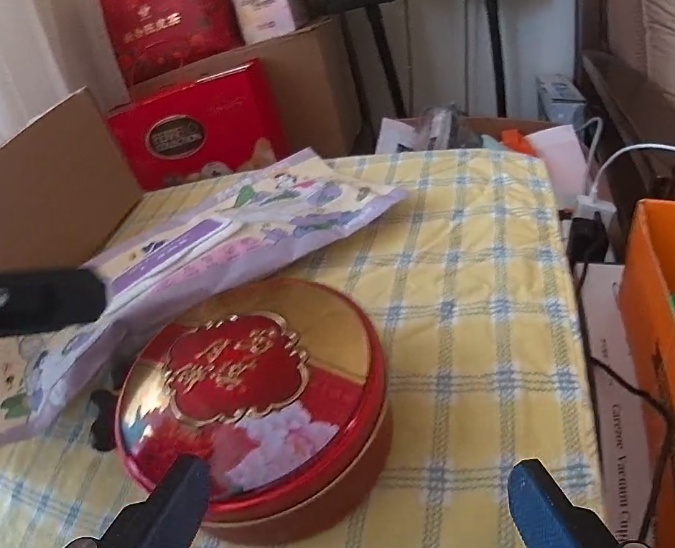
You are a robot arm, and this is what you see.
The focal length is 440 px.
The depth gap between the spot at pixel (394, 205) and the farther spot at pixel (306, 24) is 42 centimetres.
In this image, the depth of the spot at pixel (250, 300) is roughly 19 centimetres.
Of the two, the spot at pixel (283, 470) and the spot at pixel (164, 159), the farther is the spot at pixel (164, 159).
As the crow flies, the spot at pixel (394, 205) to the spot at pixel (283, 470) is 23 centimetres.
Relative to the camera, the spot at pixel (21, 92) sits at a depth of 50 centimetres.
The spot at pixel (659, 511) is at a depth of 16 centimetres.
